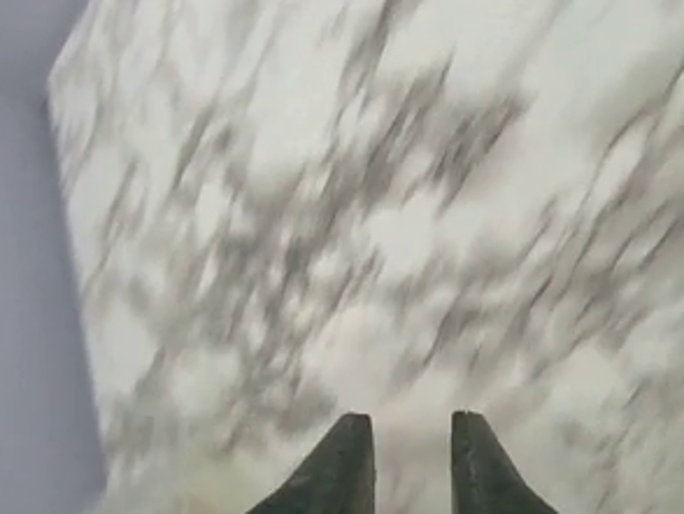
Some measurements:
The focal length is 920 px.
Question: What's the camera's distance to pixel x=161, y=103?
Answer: 68 centimetres

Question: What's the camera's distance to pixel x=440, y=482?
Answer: 42 centimetres

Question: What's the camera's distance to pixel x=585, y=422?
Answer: 35 centimetres

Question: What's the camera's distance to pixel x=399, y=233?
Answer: 45 centimetres

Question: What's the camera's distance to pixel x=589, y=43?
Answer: 35 centimetres

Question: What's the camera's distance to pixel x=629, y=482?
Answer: 33 centimetres

